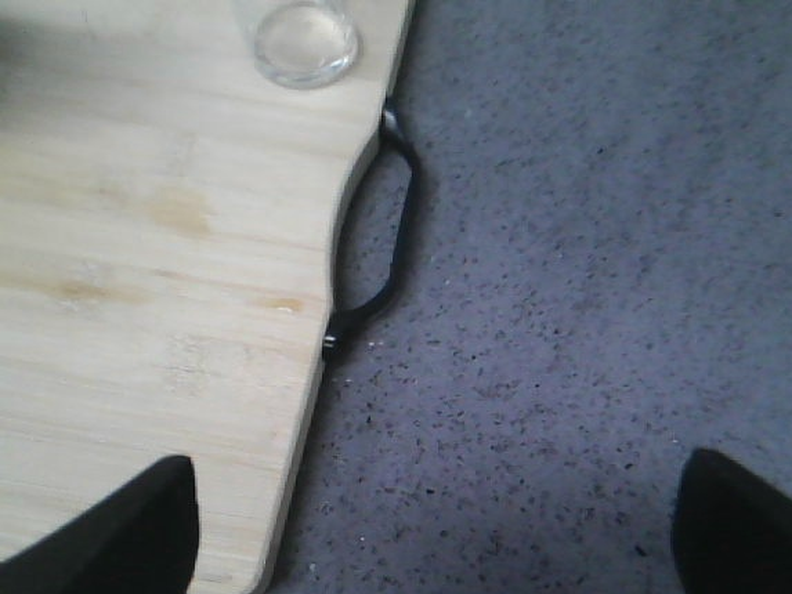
Question: I want to know the distance between the gripper fingertips and the black handle at (349, 321). A rough figure will do.
Answer: Around 13 cm, I'd say.

